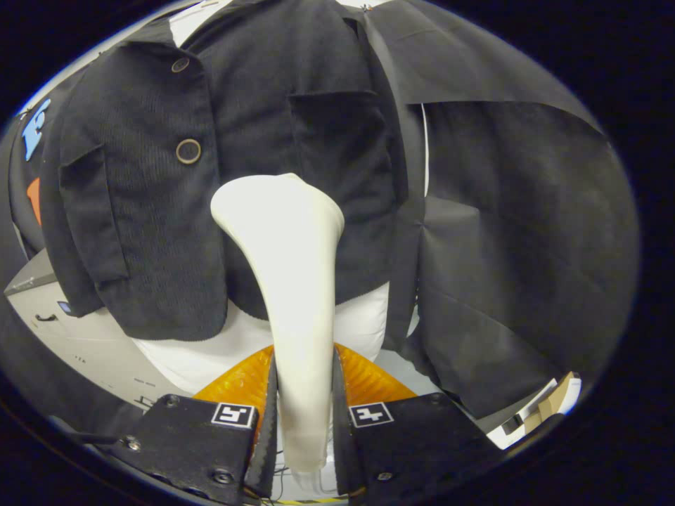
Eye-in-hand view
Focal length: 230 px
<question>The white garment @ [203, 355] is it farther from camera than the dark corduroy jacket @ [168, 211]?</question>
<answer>yes</answer>
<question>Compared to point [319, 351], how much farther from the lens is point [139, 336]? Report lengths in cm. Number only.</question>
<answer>3.5</answer>
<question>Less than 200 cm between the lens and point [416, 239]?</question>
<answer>yes</answer>
